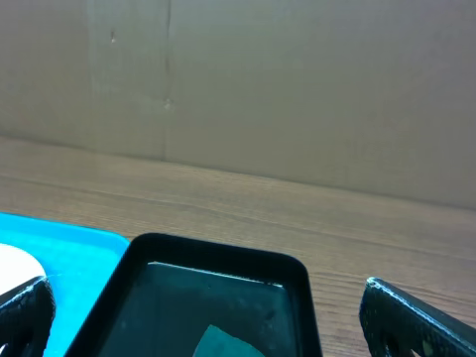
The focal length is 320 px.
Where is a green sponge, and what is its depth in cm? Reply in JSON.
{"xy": [224, 342], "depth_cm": 25.9}
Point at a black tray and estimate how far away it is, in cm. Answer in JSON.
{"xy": [189, 284], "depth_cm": 35.1}
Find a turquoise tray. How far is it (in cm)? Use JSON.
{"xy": [79, 252], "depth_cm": 38.0}
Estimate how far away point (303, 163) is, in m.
0.61
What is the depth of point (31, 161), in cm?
59.7
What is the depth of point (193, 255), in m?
0.36
